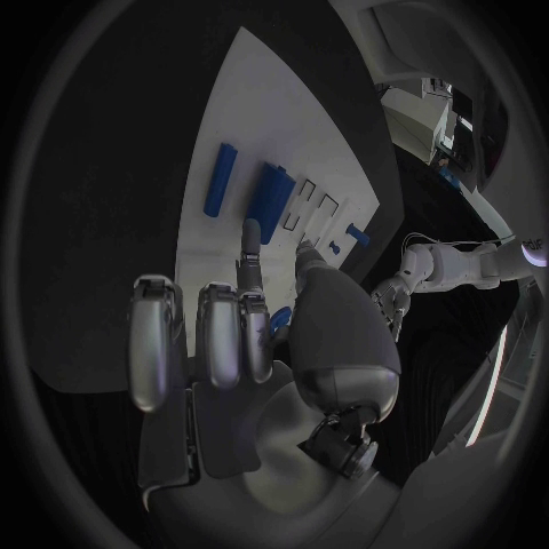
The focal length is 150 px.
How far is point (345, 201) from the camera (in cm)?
23.3
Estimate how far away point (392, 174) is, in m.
0.276
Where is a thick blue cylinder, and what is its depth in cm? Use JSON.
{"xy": [273, 191], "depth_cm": 12.7}
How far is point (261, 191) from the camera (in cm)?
13.1
